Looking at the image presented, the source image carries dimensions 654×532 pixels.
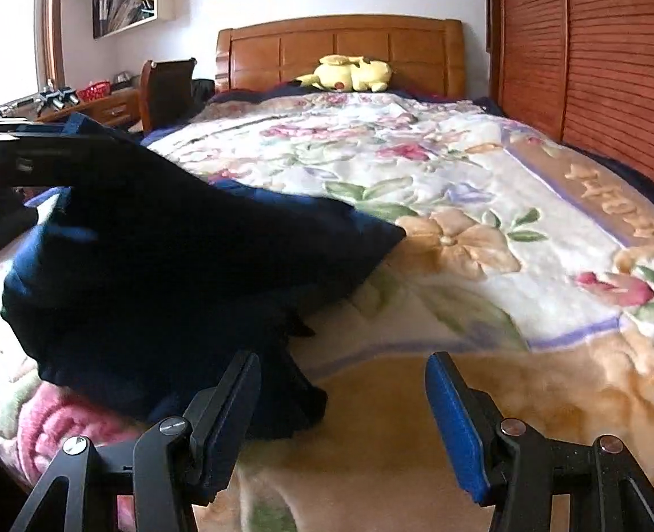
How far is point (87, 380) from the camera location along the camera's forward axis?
6.64 inches

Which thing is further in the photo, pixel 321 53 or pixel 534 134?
pixel 321 53

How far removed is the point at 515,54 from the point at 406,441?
1.578m

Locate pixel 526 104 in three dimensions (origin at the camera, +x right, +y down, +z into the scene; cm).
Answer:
(76.3, -63.0, 110.9)

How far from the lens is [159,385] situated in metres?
0.170

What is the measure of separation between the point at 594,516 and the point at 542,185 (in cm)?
58.5

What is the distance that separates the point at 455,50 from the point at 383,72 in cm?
49.6

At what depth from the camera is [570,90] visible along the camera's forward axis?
2.485ft

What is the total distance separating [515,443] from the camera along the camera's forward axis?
0.066 metres

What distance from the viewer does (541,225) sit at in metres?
0.408

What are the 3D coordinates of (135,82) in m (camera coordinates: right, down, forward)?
(-1.356, -1.277, 1.971)

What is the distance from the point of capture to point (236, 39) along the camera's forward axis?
1.757 meters

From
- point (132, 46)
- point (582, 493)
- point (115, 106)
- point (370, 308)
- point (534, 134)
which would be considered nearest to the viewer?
point (582, 493)

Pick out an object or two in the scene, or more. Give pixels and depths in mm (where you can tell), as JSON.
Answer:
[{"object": "garment", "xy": [186, 279]}, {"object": "blanket", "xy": [489, 233], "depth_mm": 412}, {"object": "yellow plush toy", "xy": [351, 73], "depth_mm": 1582}, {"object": "wooden headboard", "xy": [340, 44], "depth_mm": 1693}, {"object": "slatted wooden wardrobe", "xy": [626, 50]}]

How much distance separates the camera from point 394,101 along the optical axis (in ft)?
4.841

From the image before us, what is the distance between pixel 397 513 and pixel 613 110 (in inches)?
35.89

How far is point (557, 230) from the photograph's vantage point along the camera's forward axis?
387 mm
